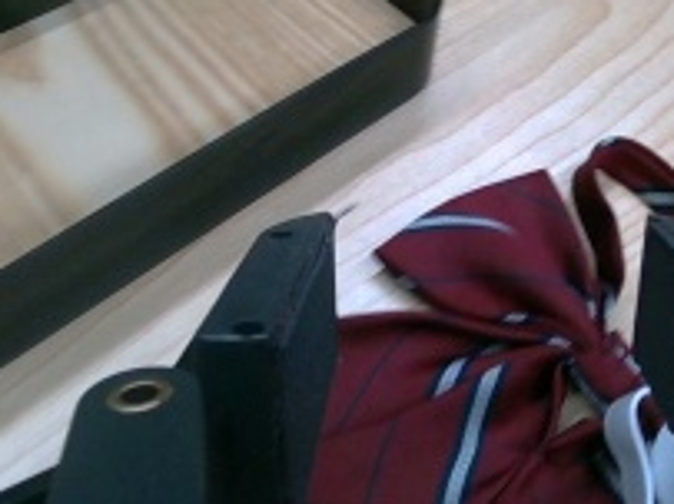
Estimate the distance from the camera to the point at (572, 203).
20.3 cm
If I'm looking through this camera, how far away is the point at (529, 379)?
16.7 cm
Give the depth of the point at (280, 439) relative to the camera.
7.6 cm
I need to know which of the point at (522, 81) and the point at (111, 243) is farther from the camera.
the point at (522, 81)
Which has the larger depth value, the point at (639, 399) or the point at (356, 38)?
the point at (356, 38)
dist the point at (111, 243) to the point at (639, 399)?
12.5 cm
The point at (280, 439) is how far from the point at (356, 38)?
17.7 cm
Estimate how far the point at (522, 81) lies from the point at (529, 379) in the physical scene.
10.8 cm
